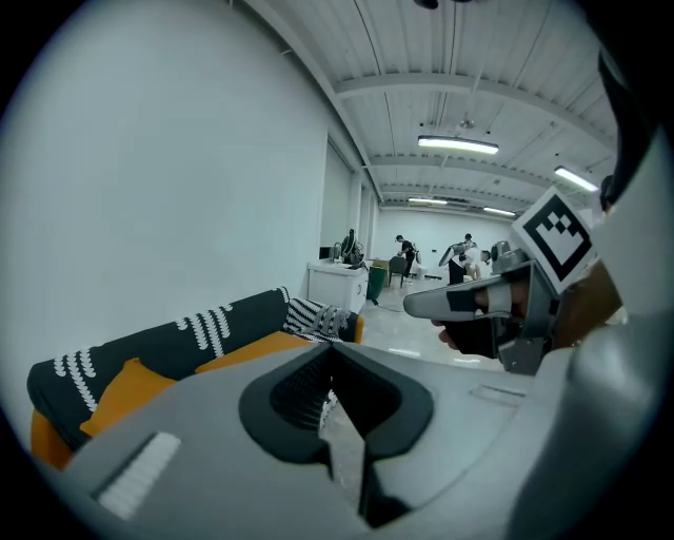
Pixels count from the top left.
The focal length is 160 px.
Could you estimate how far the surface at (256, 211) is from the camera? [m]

0.962m.

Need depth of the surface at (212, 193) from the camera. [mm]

666mm.

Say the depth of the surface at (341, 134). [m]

1.968m.

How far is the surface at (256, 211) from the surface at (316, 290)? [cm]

96.6cm.

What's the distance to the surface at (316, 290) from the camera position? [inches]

64.5in.

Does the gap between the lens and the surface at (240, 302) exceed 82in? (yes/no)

No.

